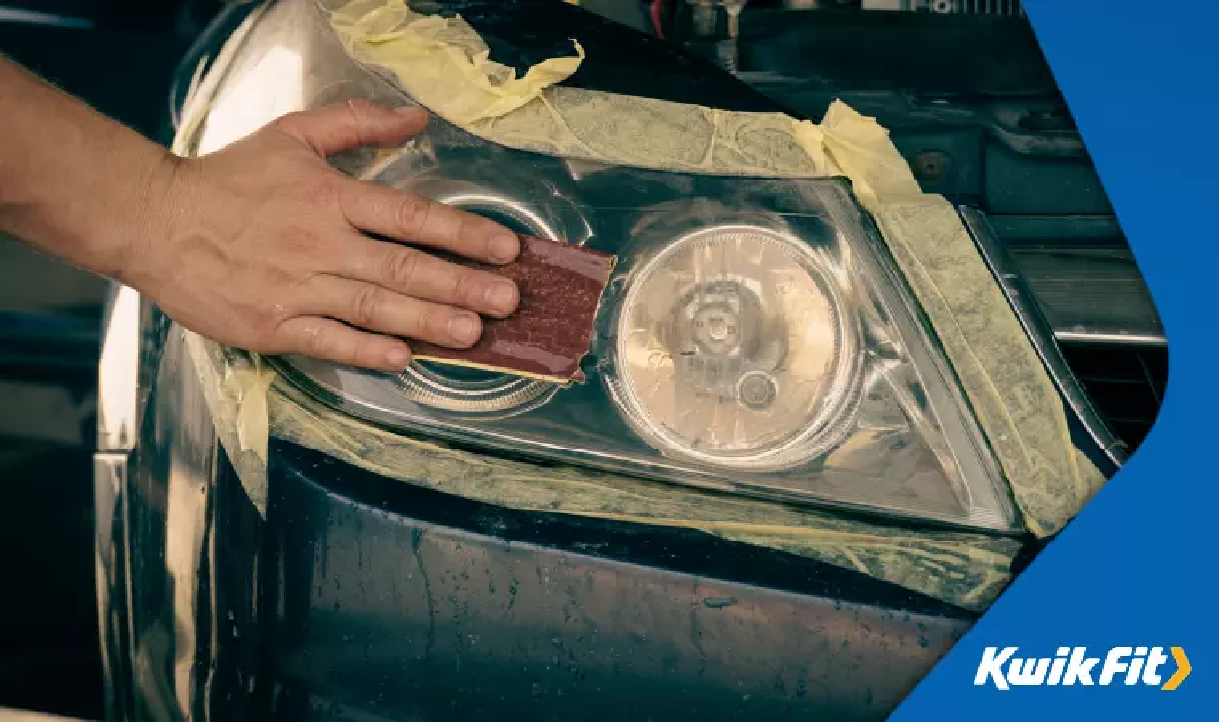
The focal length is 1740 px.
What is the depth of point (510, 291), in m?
0.810
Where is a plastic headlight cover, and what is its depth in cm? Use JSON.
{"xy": [680, 329], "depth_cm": 80.5}
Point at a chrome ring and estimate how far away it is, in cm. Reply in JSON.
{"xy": [836, 376], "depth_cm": 79.3}
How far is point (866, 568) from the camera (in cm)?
77.0
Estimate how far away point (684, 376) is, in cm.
80.2
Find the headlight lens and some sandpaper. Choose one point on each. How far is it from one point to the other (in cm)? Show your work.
Headlight lens: at (737, 350), depth ≈ 79.8 cm
Sandpaper: at (538, 313), depth ≈ 81.7 cm
Difference across the image ≈ 9.3 cm
Depth difference = 81.7 - 79.8 = 1.9 cm
Total distance = √(difference across the image² + depth difference²) = √(9.3² + 1.9²) = 9.5 cm
